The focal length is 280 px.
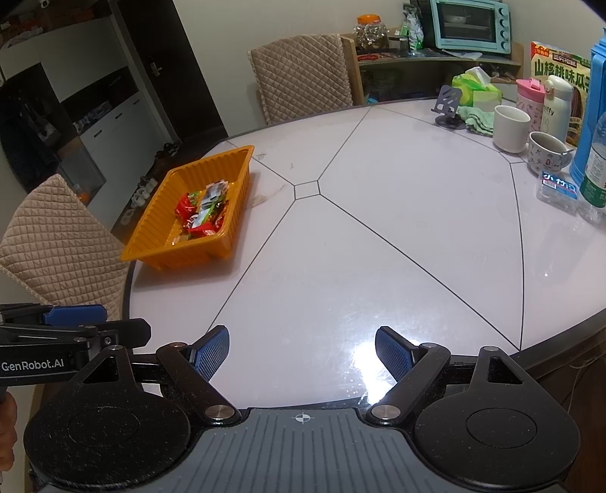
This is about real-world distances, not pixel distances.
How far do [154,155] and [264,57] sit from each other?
216.4 cm

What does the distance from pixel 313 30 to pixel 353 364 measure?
1494mm

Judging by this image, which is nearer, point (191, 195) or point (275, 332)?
point (275, 332)

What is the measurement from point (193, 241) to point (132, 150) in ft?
8.713

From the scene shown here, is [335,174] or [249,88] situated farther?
[249,88]

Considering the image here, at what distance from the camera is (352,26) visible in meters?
1.035

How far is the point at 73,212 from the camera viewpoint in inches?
31.31

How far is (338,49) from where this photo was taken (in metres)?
1.008

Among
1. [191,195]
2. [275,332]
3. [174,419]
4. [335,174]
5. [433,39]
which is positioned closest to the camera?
[174,419]

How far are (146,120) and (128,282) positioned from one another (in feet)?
9.573

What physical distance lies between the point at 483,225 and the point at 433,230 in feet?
0.274

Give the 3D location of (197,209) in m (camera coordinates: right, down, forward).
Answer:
(-0.216, -0.108, 0.545)

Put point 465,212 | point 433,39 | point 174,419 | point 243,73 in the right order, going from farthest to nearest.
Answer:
point 243,73 → point 433,39 → point 465,212 → point 174,419

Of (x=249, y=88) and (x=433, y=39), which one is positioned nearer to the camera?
(x=433, y=39)

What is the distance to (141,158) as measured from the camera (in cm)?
241.7

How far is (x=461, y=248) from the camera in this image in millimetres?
345

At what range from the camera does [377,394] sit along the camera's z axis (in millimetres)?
263

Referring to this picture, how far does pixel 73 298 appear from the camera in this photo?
2.497ft

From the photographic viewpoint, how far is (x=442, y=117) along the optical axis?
58.8 centimetres

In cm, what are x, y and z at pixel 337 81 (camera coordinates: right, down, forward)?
(16.0, -84.2, 112.1)

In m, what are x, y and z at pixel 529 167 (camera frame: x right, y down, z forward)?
(0.459, -0.193, 0.413)

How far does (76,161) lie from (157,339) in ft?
7.622

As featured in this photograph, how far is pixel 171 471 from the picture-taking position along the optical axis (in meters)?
0.037
